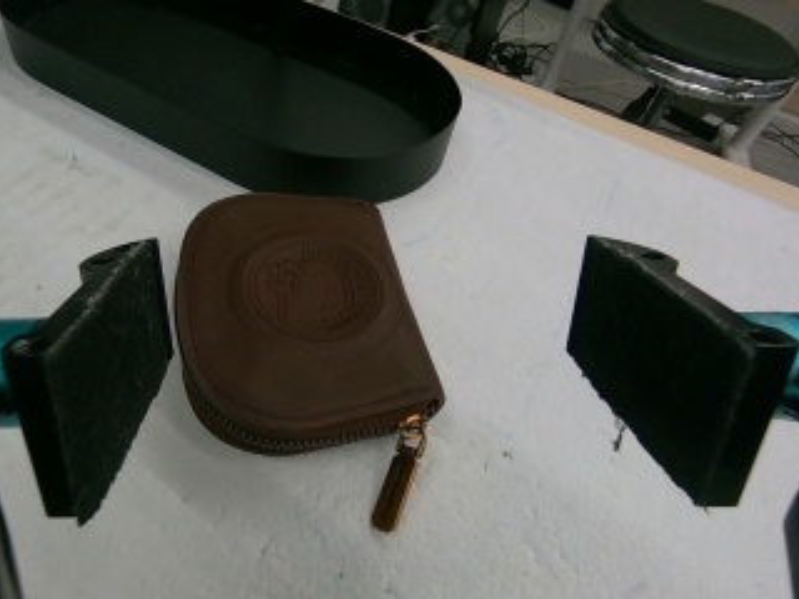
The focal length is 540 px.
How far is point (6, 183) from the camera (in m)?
0.252
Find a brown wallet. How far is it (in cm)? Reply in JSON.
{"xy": [310, 375], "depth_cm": 17.1}
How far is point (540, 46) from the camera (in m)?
1.985
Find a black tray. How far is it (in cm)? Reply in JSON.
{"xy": [295, 98], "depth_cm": 33.5}
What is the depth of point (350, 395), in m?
0.169
